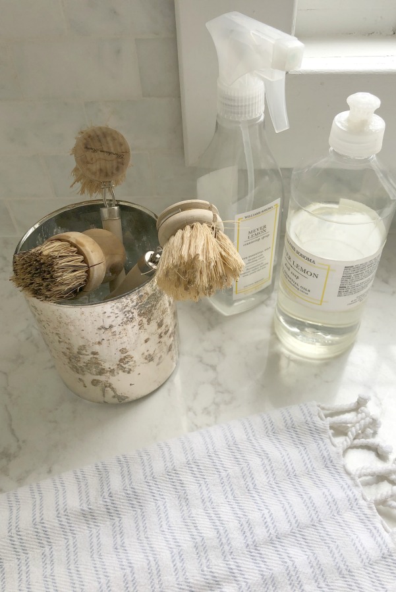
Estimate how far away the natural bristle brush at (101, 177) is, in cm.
37.0
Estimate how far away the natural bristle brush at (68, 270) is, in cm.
33.1
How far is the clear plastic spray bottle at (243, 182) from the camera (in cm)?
44.4
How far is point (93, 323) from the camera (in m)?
0.40
